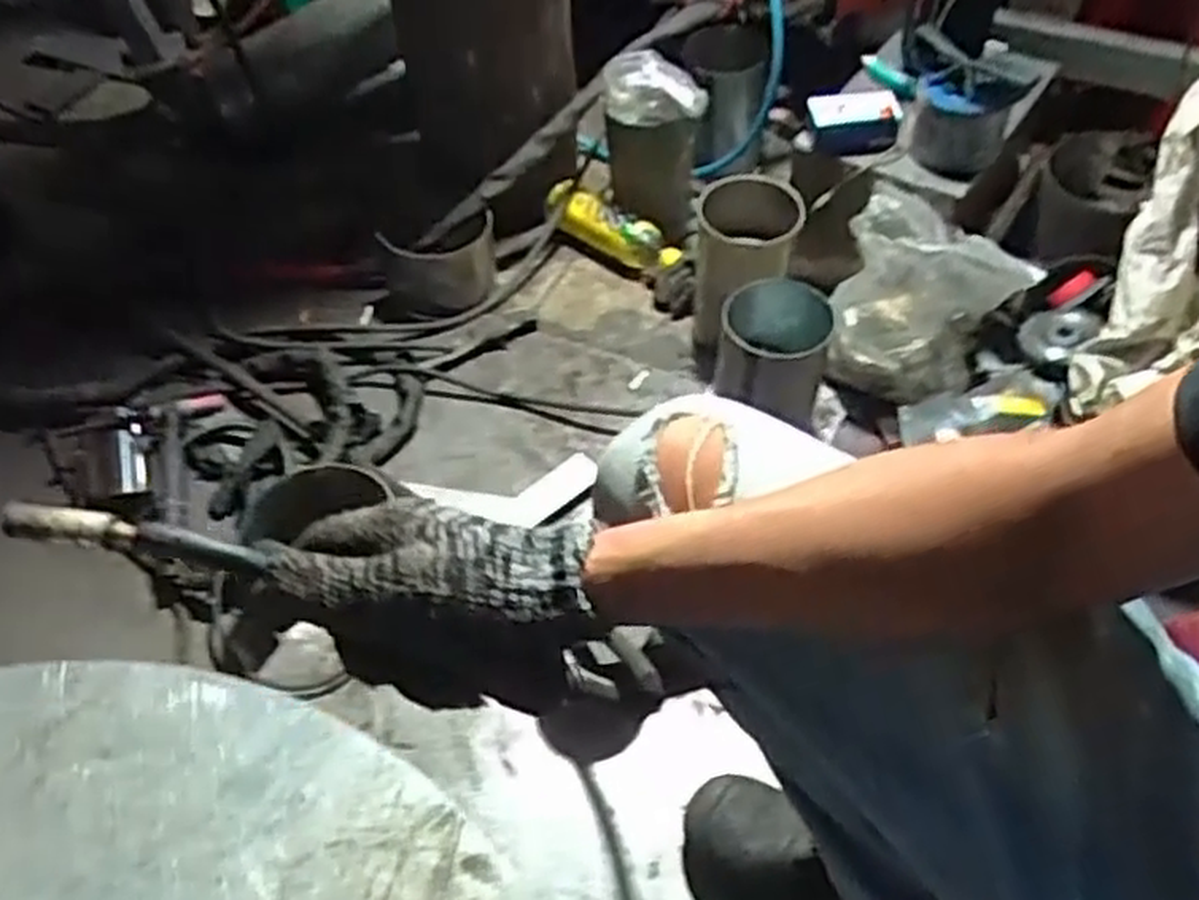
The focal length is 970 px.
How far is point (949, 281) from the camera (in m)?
1.009
